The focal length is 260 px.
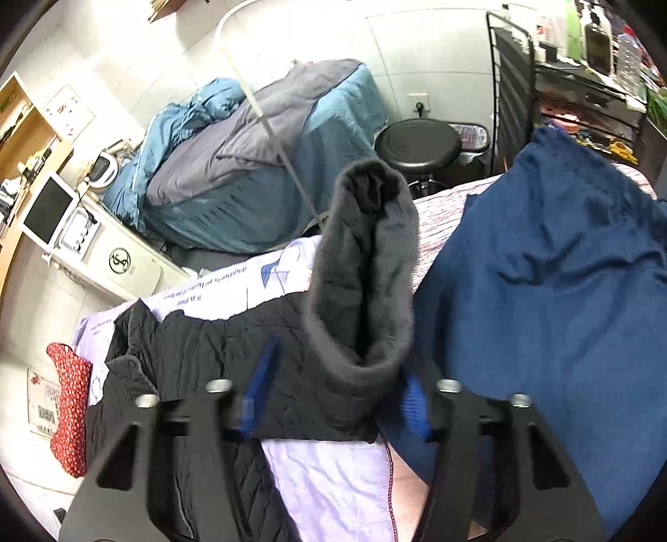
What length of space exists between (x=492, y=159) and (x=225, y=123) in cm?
119.6

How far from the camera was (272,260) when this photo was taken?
43.6cm

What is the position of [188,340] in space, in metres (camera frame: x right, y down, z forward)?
(-0.224, 0.107, 0.345)

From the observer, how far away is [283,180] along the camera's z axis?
0.685 metres

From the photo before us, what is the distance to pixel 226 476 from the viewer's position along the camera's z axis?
41 millimetres

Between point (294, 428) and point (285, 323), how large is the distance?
132 millimetres

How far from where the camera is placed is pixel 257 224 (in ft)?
3.058

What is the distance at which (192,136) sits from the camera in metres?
1.185

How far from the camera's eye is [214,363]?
31.5 cm

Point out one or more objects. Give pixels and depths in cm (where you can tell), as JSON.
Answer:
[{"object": "cluttered rack", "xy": [584, 84]}, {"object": "dark blue blanket", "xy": [550, 300]}, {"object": "black stool", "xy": [417, 146], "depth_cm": 74.4}, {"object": "lilac sheet", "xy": [329, 480], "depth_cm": 23.0}, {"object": "folded blue-grey quilt", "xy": [259, 167], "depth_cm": 62.7}]

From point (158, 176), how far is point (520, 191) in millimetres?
1561

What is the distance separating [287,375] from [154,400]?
0.756ft

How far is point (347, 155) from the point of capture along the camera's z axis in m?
0.705

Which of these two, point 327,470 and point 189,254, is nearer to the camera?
point 327,470

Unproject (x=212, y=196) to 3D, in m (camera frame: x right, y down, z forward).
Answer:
(-0.442, -0.279, 0.852)

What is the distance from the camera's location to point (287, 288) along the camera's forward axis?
0.391 m

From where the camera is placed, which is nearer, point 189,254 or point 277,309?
point 277,309

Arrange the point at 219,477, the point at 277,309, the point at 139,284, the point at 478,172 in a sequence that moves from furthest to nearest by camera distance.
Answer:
the point at 139,284 → the point at 478,172 → the point at 277,309 → the point at 219,477
